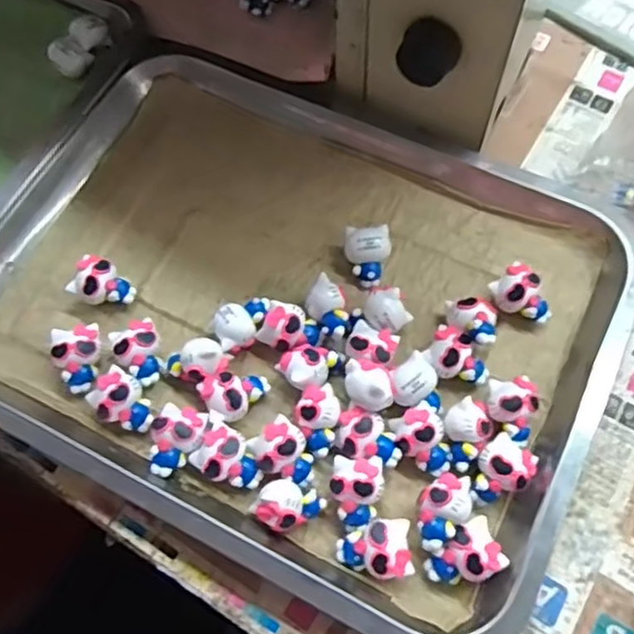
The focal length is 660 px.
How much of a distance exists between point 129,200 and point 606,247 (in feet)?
0.932

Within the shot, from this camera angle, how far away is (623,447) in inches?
13.32

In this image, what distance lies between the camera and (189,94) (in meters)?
0.432

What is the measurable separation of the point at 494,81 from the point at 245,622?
30.1cm

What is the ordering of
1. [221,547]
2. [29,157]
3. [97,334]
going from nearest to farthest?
[221,547]
[97,334]
[29,157]

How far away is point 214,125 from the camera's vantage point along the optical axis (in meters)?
0.423

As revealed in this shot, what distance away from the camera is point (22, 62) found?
1.468ft

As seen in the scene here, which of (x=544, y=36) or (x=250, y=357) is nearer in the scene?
(x=250, y=357)

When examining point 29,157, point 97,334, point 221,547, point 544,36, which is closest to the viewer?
point 221,547

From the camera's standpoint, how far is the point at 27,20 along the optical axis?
1.471 ft

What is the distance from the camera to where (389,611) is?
303 mm

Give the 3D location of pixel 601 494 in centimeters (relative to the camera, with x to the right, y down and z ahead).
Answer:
(14.2, 8.9, 32.9)

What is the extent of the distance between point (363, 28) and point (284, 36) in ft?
0.301

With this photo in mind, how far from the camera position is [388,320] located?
0.346 metres

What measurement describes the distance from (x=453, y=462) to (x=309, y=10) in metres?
0.318

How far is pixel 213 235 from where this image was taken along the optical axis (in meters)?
0.394

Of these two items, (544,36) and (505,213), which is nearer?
(505,213)

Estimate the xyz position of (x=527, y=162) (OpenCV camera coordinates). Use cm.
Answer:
(13.2, -9.7, 41.1)

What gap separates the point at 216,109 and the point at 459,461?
26.8 cm

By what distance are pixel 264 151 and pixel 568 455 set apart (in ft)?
0.823

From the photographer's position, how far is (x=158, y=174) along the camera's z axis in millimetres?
413

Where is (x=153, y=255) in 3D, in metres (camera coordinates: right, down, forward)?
(-0.097, -0.036, 0.391)
